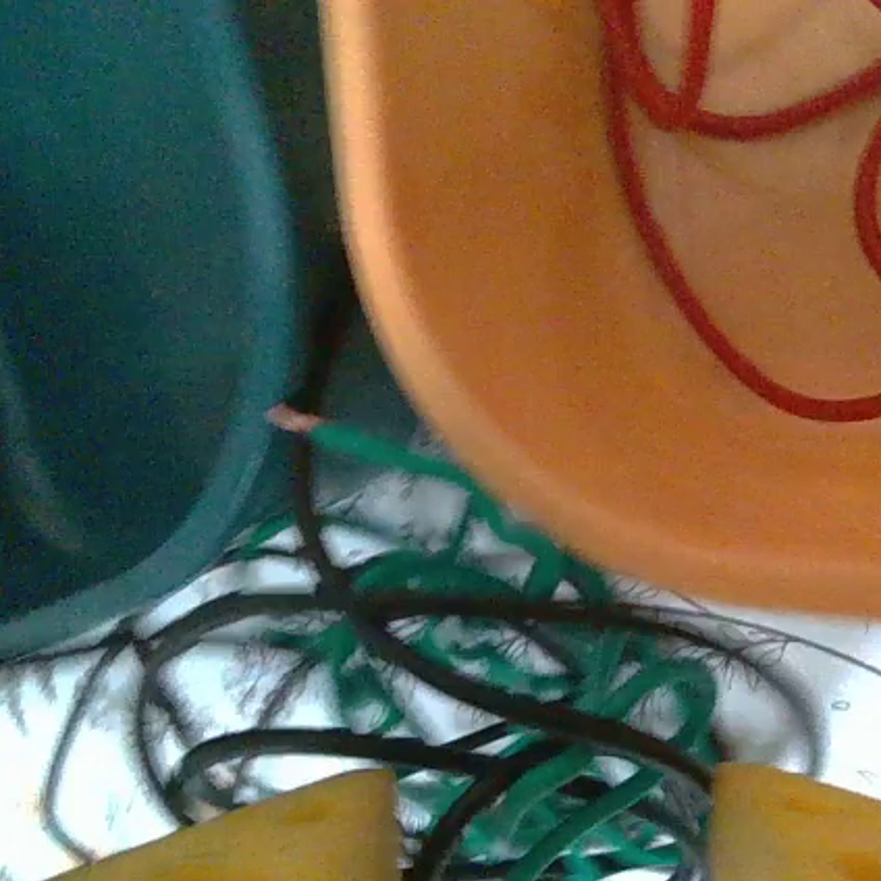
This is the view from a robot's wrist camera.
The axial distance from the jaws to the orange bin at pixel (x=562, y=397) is 33 millimetres.
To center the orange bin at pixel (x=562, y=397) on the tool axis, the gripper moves 1 millimetre to the right and 38 millimetres up.
